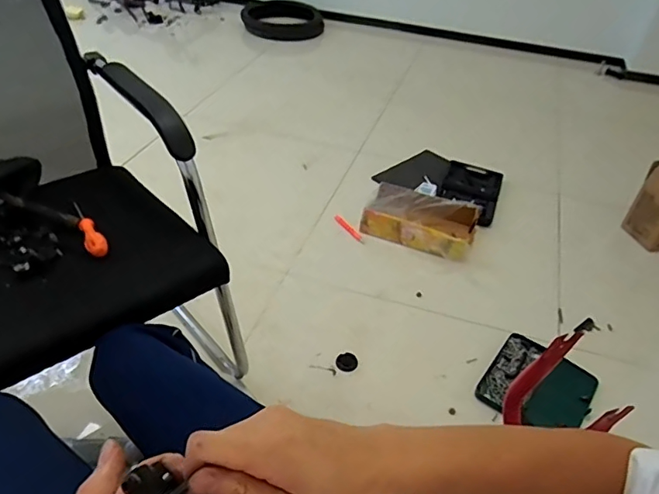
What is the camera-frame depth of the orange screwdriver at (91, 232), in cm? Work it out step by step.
Edges: (73, 203), (109, 251)
Physical span parallel to the image plane ≈ 10.4 cm
Span in the image = √((109 − 73)² + (251 − 203)²) = 60 px
Focal length ≈ 500 px
Depth = focal length × physical span / span in the image = 500 × 10.4 / 60 = 86.7 cm
